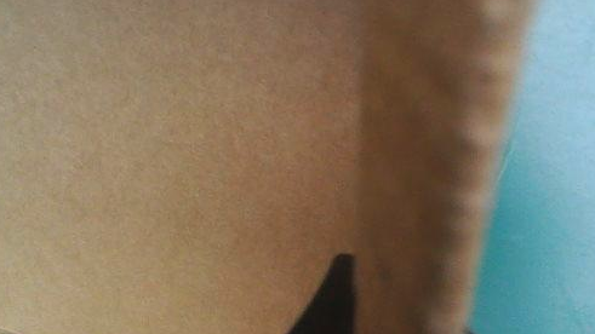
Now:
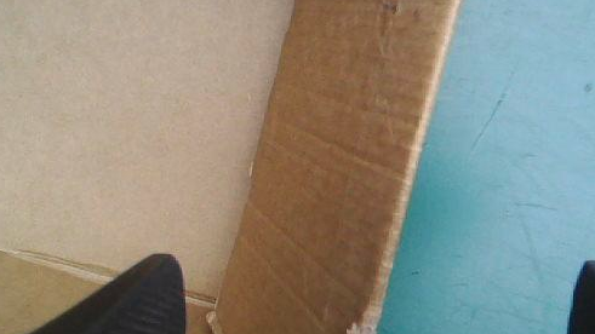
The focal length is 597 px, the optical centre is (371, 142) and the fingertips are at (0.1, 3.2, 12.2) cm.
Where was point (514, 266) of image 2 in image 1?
[553, 321]
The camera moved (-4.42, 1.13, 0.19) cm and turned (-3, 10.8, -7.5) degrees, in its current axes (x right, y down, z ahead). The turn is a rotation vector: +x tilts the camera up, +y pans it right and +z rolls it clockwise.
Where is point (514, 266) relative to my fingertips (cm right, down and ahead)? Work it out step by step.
Same point in image 1: (553, 321)
Lens distortion: small
Without the rotation = (553, 321) rotated by (3, -10.8, 7.5) degrees = (413, 296)
Parallax in x = 413 - 514 = -101 px
Pixels from centre = 413 - 371 = 42 px
Depth = (focal length * move right - pixels from centre * move ahead) / parallax = (597 * (-4.42) - 42 * 0.19) / (-101) = (-2638.74 - 7.98) / (-101) = -2646.72 / (-101) = 26.2 cm
Right of the camera = (x - centre x) * depth / focal length = (514 - 371) * 26.2 / 597 = 6.3 cm
Down from the camera = (y - centre y) * depth / focal length = (266 - 142) * 26.2 / 597 = 5.4 cm
Offset = (right, down, depth) - fingertips = (6.3, 5.4, 26.2) - (0.1, 3.2, 12.2) = (6.2, 2.2, 14.0) cm
Between the fingers? no
